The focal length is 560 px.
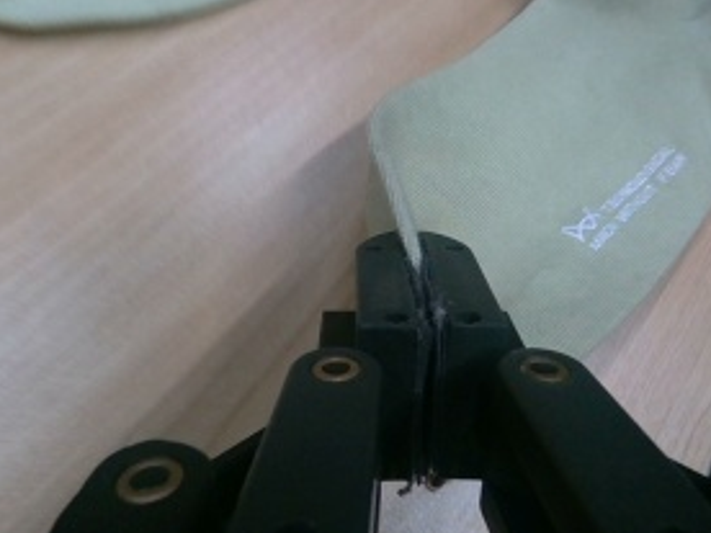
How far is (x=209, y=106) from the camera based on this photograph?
14.6 cm

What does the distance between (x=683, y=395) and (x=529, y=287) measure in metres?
0.052

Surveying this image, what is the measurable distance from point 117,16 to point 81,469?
11.6cm

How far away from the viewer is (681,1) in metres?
0.173

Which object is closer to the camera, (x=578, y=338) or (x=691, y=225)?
(x=578, y=338)

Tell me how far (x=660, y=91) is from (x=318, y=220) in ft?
0.375

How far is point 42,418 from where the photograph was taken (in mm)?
112

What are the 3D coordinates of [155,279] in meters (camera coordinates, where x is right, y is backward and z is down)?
(-0.045, -0.126, 0.003)

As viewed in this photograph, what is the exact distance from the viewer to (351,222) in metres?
0.141

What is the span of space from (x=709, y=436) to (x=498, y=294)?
6.7 centimetres

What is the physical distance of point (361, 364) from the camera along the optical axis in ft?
0.245

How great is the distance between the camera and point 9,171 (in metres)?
0.129

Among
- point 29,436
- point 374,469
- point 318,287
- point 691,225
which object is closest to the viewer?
point 374,469

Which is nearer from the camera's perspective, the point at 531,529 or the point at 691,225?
the point at 531,529

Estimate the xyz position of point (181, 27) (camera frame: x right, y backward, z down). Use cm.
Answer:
(-4.8, -15.4, -6.6)

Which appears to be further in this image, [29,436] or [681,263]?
[681,263]

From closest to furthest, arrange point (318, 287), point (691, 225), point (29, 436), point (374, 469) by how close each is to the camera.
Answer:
point (374, 469), point (29, 436), point (318, 287), point (691, 225)

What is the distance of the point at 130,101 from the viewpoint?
0.142 metres

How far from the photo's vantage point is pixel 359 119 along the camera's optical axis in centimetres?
15.3

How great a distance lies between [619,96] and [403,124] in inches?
2.84

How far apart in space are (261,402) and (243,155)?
0.204 ft

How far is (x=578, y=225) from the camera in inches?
5.71

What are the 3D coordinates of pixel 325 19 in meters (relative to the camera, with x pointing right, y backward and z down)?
(-0.009, -0.165, -0.073)
